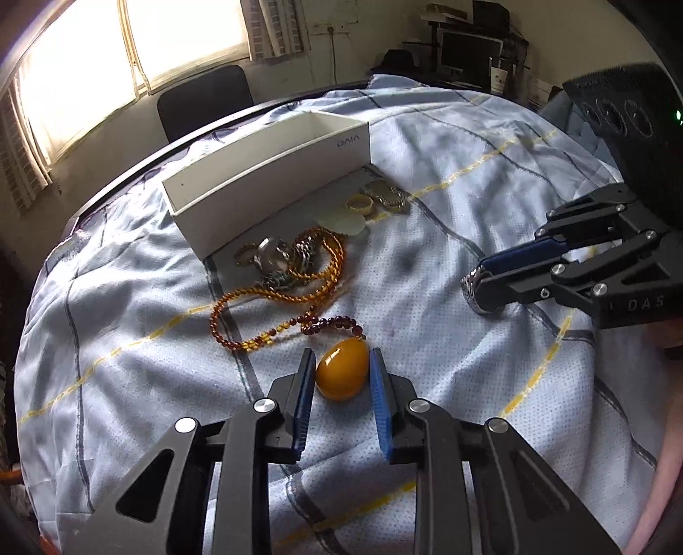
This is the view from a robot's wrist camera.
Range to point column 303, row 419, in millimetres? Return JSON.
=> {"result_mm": 81}
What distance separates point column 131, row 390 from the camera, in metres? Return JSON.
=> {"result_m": 0.120}
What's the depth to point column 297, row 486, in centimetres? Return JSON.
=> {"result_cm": 8.5}
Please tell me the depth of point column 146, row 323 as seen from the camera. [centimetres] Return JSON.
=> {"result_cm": 14.6}
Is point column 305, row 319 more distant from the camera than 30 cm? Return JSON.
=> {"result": false}
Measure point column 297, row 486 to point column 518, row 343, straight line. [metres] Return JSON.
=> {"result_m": 0.132}
